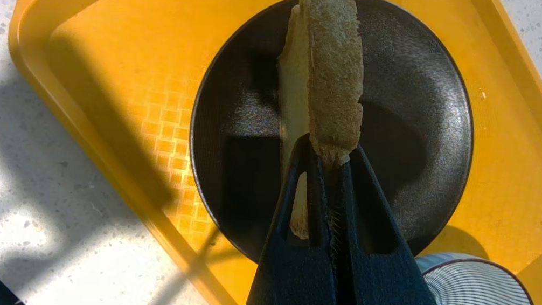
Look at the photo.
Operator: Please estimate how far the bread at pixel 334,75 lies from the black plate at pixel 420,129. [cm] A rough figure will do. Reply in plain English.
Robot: The actual distance between the bread at pixel 334,75 and the black plate at pixel 420,129 is close to 16 centimetres.
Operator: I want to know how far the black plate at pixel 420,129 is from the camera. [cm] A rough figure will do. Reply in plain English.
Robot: The depth of the black plate at pixel 420,129 is 24 centimetres.
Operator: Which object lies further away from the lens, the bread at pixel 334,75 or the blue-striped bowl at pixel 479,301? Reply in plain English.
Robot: Between the blue-striped bowl at pixel 479,301 and the bread at pixel 334,75, the one that lies farther from the camera is the blue-striped bowl.
